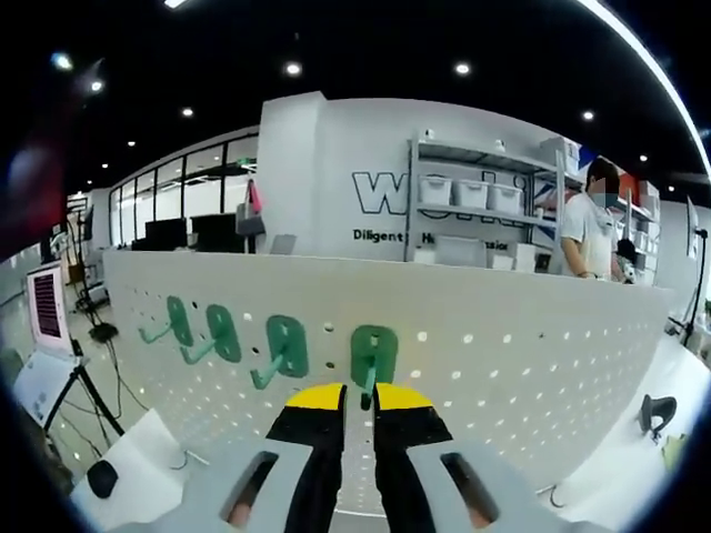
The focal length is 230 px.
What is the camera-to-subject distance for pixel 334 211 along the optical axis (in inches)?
98.54

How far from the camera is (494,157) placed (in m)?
1.721

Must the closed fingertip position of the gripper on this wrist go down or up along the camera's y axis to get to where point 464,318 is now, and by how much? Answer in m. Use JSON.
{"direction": "up", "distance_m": 0.033}

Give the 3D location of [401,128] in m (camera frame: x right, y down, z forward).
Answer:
(0.462, -1.605, 2.183)

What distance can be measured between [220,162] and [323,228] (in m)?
2.263

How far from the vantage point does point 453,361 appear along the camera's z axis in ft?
0.390

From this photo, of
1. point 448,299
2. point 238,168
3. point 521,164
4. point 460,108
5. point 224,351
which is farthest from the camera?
point 238,168

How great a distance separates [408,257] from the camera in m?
2.150

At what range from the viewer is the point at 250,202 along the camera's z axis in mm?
2220

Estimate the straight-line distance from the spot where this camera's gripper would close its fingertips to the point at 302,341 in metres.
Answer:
0.047

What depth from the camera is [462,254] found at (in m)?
1.928

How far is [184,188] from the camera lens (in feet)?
10.351

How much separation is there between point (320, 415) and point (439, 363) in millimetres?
79

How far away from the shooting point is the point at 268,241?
7.874 ft

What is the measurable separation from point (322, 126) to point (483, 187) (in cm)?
178.6

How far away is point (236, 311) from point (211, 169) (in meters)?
4.111

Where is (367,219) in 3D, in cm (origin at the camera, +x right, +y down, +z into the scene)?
(8.4, -59.8, 248.8)

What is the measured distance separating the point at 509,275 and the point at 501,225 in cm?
269.3

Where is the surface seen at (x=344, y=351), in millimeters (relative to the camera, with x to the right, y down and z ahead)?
(-8, 43, 126)

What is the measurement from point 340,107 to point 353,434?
9.566 ft

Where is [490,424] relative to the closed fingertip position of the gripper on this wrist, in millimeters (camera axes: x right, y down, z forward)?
(87, 57, 2)

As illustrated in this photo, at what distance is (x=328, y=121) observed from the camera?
2261mm

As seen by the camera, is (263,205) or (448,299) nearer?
(448,299)

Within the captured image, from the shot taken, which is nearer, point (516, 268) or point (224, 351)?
point (224, 351)

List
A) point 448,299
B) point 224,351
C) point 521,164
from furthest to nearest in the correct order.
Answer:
point 521,164, point 224,351, point 448,299

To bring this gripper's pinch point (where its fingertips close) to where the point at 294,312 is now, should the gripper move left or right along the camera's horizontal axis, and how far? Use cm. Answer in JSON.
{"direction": "left", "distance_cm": 4.7}

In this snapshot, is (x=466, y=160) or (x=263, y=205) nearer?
(x=466, y=160)
